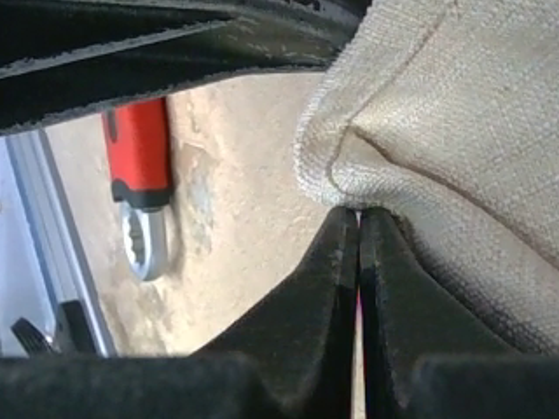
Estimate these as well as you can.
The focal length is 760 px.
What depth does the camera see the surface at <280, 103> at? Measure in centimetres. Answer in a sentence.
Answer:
Its depth is about 18.7 centimeters.
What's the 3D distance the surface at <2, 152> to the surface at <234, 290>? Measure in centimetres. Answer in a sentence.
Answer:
That's roughly 39.2 centimeters.
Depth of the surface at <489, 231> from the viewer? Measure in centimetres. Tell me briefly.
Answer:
Maybe 12.0 centimeters.
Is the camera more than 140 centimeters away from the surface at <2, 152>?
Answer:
no
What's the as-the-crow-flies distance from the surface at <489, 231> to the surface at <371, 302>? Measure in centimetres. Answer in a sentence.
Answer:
The distance is about 3.2 centimeters.
